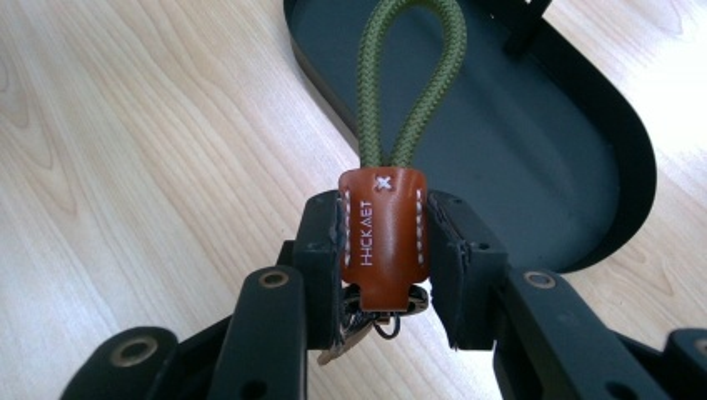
- distance from camera to the surface at (396, 275): 9.1 cm
- camera-to-surface at (309, 60) distance: 24.2 cm
- depth to the surface at (532, 204): 24.5 cm
- estimated depth of the surface at (696, 267): 23.7 cm
- the surface at (501, 179) range from camera: 24.9 cm
- distance camera to the surface at (212, 99): 26.4 cm
